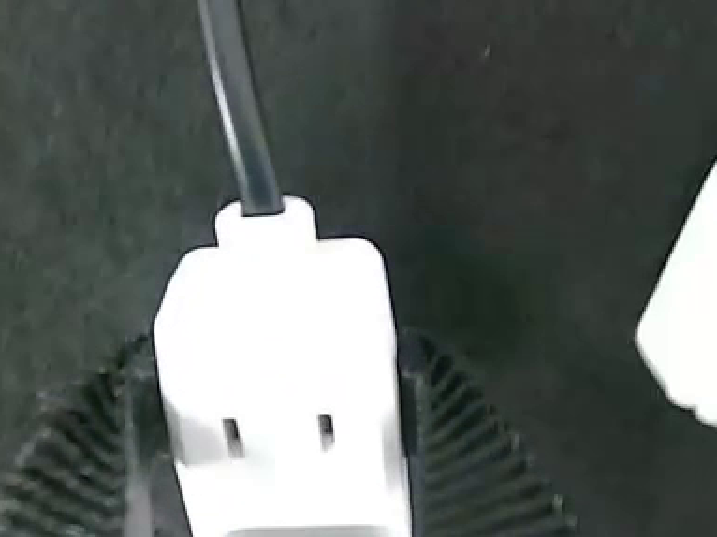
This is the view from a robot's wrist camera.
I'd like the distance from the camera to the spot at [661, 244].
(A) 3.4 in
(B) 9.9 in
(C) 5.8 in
(C) 5.8 in

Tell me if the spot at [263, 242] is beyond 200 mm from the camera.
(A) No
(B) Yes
(A) No

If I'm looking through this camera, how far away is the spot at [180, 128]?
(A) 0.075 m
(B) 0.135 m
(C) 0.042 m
(B) 0.135 m

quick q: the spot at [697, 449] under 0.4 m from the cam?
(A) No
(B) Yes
(B) Yes

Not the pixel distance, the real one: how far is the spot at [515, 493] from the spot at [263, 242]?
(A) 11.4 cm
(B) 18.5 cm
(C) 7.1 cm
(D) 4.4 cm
(D) 4.4 cm

